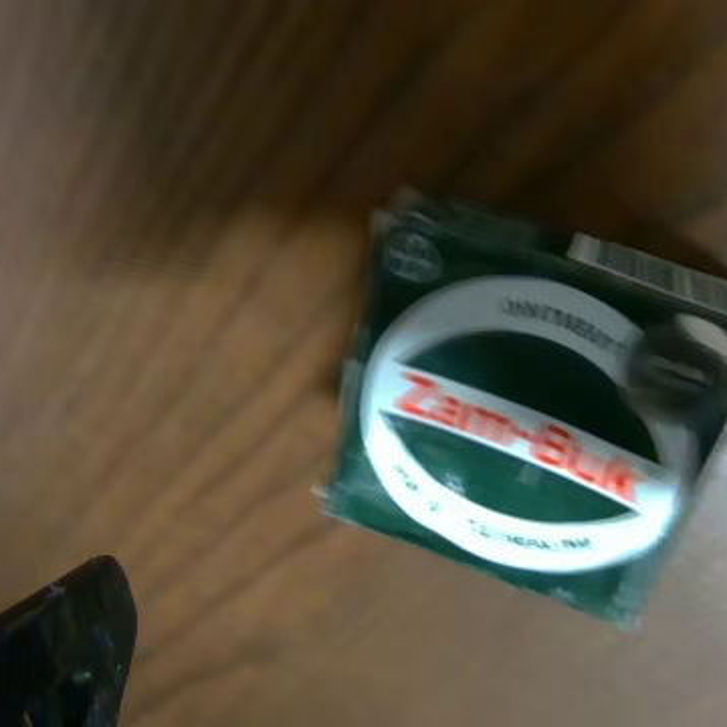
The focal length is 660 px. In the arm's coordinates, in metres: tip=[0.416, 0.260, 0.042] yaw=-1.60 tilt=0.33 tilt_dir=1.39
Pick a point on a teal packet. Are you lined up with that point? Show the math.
Teal packet: pixel (556, 356)
Spot straight below the gripper: (491, 511)
Offset right in the image ≈ 0.009 m
Offset up in the image ≈ 0.030 m
Image right, in the arm's axes = (cos(yaw), sin(yaw)) = (cos(-1.60), sin(-1.60)) = (-0.029, -1.000)
Image up, in the arm's axes = (-sin(yaw), cos(yaw)) = (1.000, -0.029)
Move = offset right × image right + offset up × image up = 0.009 × (-0.029, -1.000) + 0.030 × (1.000, -0.029) = (0.030, -0.010) m
Goal = tip + move = (0.416, 0.260) + (0.030, -0.010) = (0.446, 0.250) m
Distance to move = √(0.030² + (-0.010)²) = 0.032 m
Lined up (within 0.02 m)? 0.032 ≥ 0.02, so no
